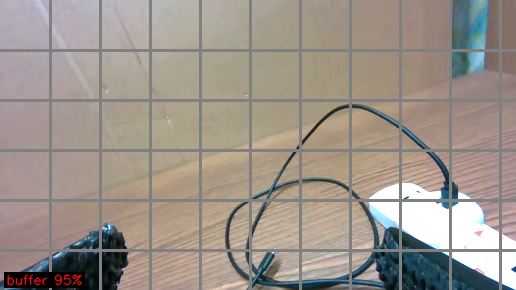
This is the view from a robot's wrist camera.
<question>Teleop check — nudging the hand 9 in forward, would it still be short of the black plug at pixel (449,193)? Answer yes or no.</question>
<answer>No</answer>
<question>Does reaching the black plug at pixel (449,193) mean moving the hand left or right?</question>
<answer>right</answer>
